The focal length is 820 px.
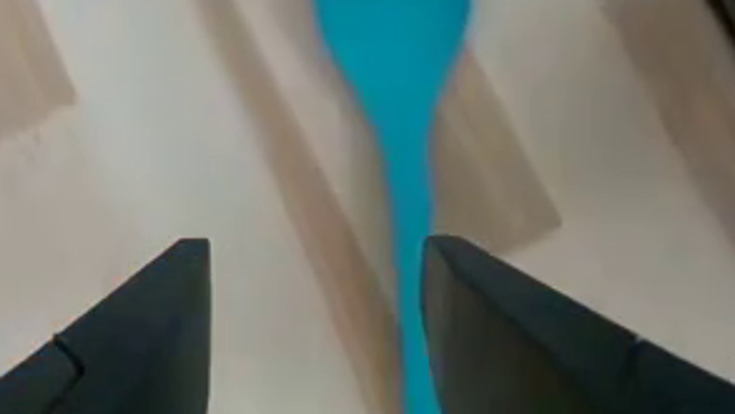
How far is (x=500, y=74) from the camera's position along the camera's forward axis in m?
0.194

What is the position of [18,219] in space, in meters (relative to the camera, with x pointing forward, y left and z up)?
(0.181, 0.081, -0.003)

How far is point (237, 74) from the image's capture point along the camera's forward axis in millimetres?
188

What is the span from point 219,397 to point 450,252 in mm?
99

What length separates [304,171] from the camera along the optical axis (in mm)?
188

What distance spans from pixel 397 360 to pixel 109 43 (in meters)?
0.099

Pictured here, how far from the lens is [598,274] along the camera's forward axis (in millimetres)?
193

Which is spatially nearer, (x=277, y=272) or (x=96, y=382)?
(x=96, y=382)

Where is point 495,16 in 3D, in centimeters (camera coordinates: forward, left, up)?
(19.5, -3.0, 4.5)

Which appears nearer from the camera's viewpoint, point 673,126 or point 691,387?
point 691,387

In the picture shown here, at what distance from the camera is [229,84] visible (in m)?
0.187

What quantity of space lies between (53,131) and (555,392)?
0.144m

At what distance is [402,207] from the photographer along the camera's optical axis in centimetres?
18.9

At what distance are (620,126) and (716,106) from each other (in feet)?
0.074

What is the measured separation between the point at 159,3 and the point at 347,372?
0.096m

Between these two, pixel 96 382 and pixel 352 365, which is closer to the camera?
pixel 96 382

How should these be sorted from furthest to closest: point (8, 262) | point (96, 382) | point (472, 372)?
point (8, 262), point (472, 372), point (96, 382)

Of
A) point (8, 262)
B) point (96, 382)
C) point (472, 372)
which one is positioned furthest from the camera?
point (8, 262)

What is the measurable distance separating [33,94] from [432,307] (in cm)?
12.3

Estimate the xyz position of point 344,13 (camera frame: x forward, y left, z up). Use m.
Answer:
(0.188, 0.006, 0.045)

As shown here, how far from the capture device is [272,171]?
7.37 inches

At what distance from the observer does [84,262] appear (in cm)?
18.2

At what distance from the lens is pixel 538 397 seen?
0.254ft
